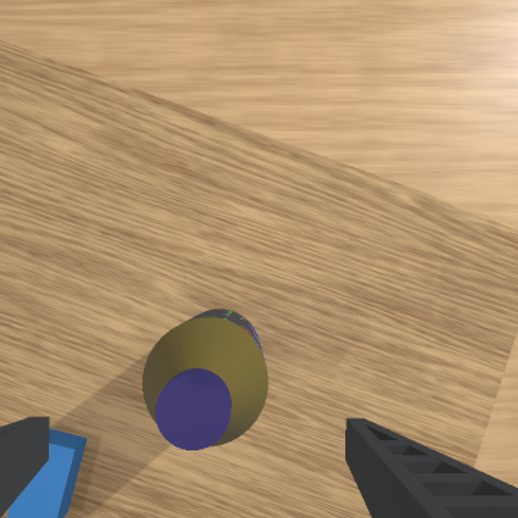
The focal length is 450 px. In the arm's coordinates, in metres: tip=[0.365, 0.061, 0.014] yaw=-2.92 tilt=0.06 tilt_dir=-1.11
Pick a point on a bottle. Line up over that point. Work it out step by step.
Bottle: pixel (202, 392)
Going straight down, the gripper lands at: (214, 389)
Gap right in the picture ≈ -0.004 m
Gap up in the picture ≈ -0.001 m
Picture right, in the arm's axes = (cos(yaw), sin(yaw)) = (cos(-2.92), sin(-2.92)) = (-0.976, -0.220)
Picture up, in the arm's axes = (-sin(yaw), cos(yaw)) = (0.220, -0.976)
Move = gap right × picture right + gap up × picture up = -0.004 × (-0.976, -0.220) + (-0.001) × (0.220, -0.976) = (0.004, 0.002) m
Target = tip + move = (0.365, 0.061) + (0.004, 0.002) = (0.369, 0.063) m
Length of the move = √(0.004² + 0.002²) = 0.004 m
Already lined up (within 0.02 m)? 0.004 < 0.02, so yes
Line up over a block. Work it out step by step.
Block: pixel (52, 479)
Going straight down, the gripper lands at: (214, 389)
Gap right in the picture ≈ -0.129 m
Gap up in the picture ≈ -0.102 m
Picture right, in the arm's axes = (cos(yaw), sin(yaw)) = (cos(-2.92), sin(-2.92)) = (-0.976, -0.220)
Picture up, in the arm's axes = (-sin(yaw), cos(yaw)) = (0.220, -0.976)
Move = gap right × picture right + gap up × picture up = -0.129 × (-0.976, -0.220) + (-0.102) × (0.220, -0.976) = (0.103, 0.128) m
Target = tip + move = (0.365, 0.061) + (0.103, 0.128) = (0.468, 0.189) m
Length of the move = √(0.103² + 0.128²) = 0.164 m
Already lined up (within 0.02 m)? 0.164 ≥ 0.02, so no
